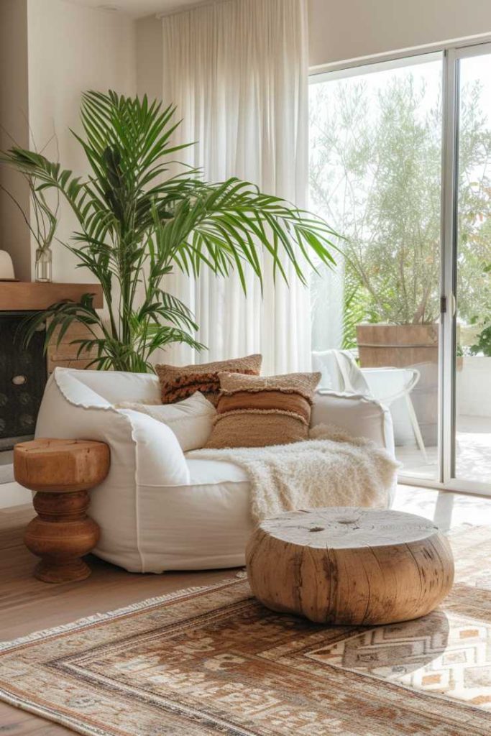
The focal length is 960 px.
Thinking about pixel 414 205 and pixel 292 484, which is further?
pixel 414 205

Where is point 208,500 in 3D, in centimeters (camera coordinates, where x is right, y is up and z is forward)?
(-13, -48, 347)

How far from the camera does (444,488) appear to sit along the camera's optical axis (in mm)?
4969

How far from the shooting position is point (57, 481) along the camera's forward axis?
3.33 meters

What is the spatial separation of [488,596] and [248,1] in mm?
3574

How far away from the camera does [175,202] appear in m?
5.03

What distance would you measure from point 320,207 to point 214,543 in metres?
2.49

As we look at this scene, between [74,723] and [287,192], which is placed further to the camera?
[287,192]

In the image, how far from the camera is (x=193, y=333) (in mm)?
5691

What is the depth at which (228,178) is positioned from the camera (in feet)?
18.2

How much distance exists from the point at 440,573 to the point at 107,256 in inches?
102

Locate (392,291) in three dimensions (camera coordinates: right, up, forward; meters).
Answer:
(0.78, 0.41, 5.10)

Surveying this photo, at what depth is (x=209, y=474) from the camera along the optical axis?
354cm

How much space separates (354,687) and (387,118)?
3430 mm

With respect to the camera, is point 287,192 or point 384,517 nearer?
point 384,517

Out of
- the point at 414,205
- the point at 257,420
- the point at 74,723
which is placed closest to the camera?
the point at 74,723

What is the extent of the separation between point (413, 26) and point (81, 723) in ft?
12.4

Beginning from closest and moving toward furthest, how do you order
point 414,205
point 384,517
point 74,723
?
point 74,723 → point 384,517 → point 414,205

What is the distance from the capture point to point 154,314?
16.2 ft

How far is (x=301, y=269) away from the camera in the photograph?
529cm

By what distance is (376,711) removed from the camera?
88.7 inches

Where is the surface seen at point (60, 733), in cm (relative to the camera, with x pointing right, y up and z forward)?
(-42, -84, 220)

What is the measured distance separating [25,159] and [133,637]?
9.29 ft
